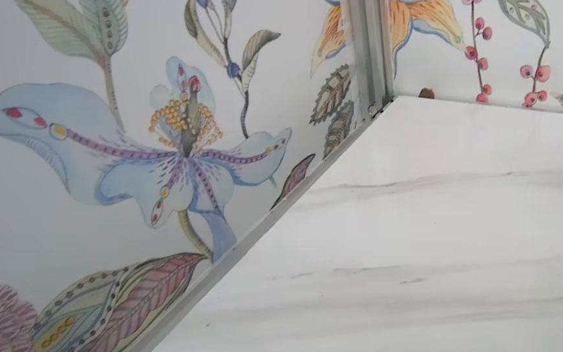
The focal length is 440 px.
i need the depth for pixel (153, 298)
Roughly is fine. Around 37 centimetres.
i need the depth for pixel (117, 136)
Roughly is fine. Around 33 centimetres.
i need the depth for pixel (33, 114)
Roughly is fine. Around 30 centimetres.
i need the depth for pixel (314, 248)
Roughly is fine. Around 32 centimetres.
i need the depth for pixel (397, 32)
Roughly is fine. Around 52 centimetres.
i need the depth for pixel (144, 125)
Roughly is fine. Around 35 centimetres.
